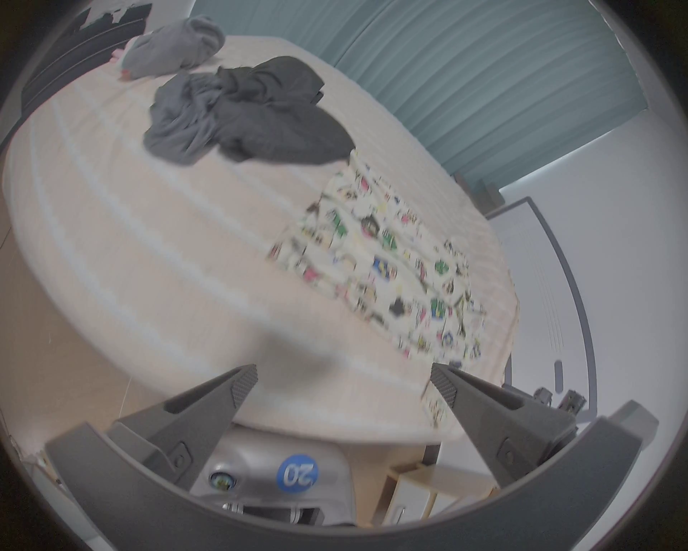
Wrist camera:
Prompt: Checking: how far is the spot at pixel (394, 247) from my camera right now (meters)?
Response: About 0.370 m from the camera.

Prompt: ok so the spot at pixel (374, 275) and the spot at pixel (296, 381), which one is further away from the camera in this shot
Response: The spot at pixel (374, 275) sits farther back.

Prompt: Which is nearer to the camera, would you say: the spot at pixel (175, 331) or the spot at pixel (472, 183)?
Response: Closer: the spot at pixel (175, 331)

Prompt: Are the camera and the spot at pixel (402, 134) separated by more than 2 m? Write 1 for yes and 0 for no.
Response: 0

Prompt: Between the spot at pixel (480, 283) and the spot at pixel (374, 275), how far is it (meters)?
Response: About 0.566 m, straight-line.

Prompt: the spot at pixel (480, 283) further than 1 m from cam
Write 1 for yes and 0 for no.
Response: 0

